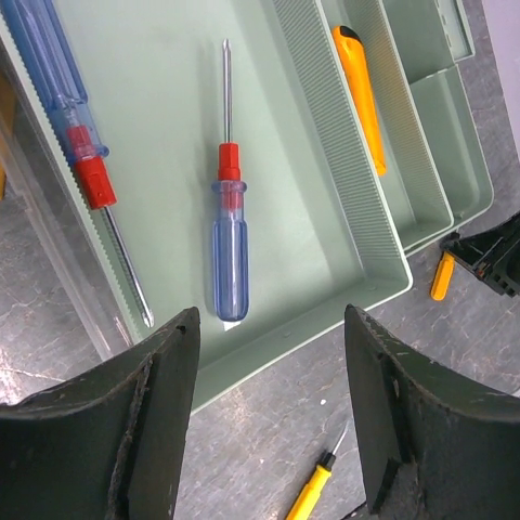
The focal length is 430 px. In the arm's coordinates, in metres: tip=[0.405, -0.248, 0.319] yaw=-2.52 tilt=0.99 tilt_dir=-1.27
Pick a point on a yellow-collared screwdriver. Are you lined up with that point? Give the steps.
Yellow-collared screwdriver: pixel (308, 498)
Going straight down, the gripper lands at: (143, 296)
Gap right in the image ≈ 0.184 m
Gap up in the image ≈ -0.236 m
Image right, in the arm's axes = (cos(yaw), sin(yaw)) = (cos(-2.52), sin(-2.52)) = (-0.813, -0.582)
Image up, in the arm's axes = (-sin(yaw), cos(yaw)) = (0.582, -0.813)
Move = gap right * image right + gap up * image up = 0.184 * (-0.813, -0.582) + (-0.236) * (0.582, -0.813) = (-0.287, 0.085) m
Goal = tip + move = (0.405, -0.248) + (-0.287, 0.085) = (0.118, -0.163) m
Distance to move = sqrt((-0.287)^2 + 0.085^2) = 0.299 m
Lined up (within 0.02 m)? 0.299 >= 0.02, so no
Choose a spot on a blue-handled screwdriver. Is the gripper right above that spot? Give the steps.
Blue-handled screwdriver: pixel (231, 262)
Going straight down, the gripper lands at: (143, 296)
Gap right in the image ≈ 0.020 m
Gap up in the image ≈ 0.024 m
Image right, in the arm's axes = (cos(yaw), sin(yaw)) = (cos(-2.52), sin(-2.52)) = (-0.813, -0.582)
Image up, in the arm's axes = (-sin(yaw), cos(yaw)) = (0.582, -0.813)
Move = gap right * image right + gap up * image up = 0.020 * (-0.813, -0.582) + 0.024 * (0.582, -0.813) = (-0.002, -0.031) m
Goal = tip + move = (0.405, -0.248) + (-0.002, -0.031) = (0.403, -0.279) m
Distance to move = sqrt((-0.002)^2 + (-0.031)^2) = 0.031 m
Lined up (within 0.02 m)? 0.031 >= 0.02, so no
